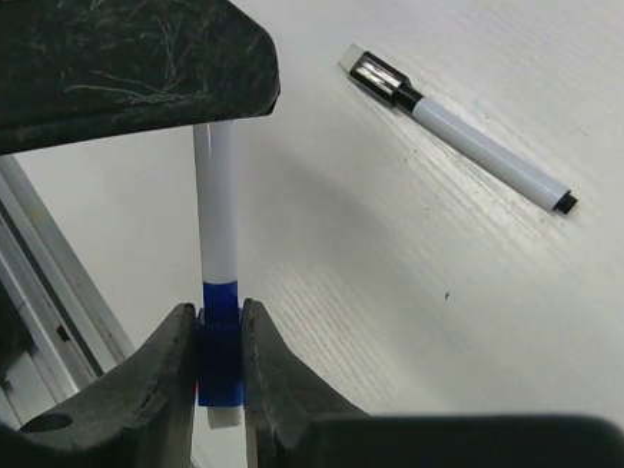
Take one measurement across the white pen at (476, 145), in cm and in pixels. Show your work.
True size ~ 11.6 cm
Opposite edges: (344, 54), (570, 210)
Size in pixels = sqrt((570 - 344)**2 + (210 - 54)**2) = 275 px
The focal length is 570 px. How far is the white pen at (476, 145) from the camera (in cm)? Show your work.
Depth = focal length * true size / size in pixels = 570 * 11.6 / 275 = 24.0 cm
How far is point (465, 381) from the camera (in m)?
0.218
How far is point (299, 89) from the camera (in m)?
0.268
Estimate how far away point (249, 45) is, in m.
0.092
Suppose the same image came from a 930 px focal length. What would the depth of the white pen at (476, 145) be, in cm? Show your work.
Depth = focal length * true size / size in pixels = 930 * 11.6 / 275 = 39.2 cm
